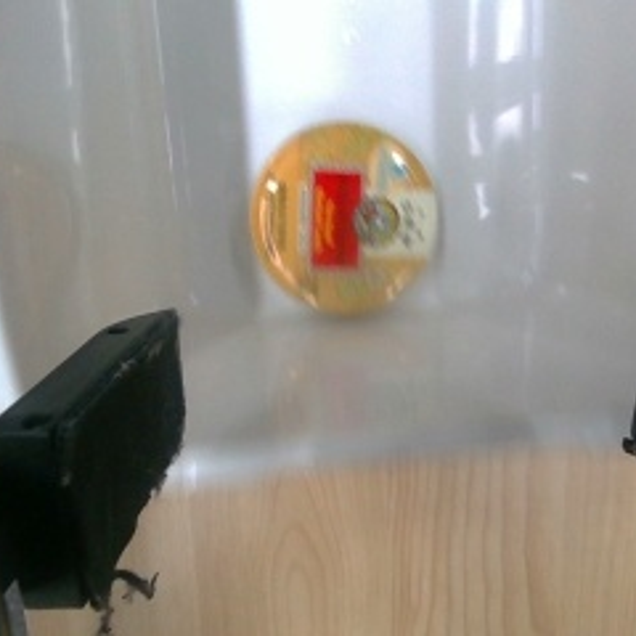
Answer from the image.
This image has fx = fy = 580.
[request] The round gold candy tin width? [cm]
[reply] around 7.2 centimetres
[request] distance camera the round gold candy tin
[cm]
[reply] around 22.2 centimetres
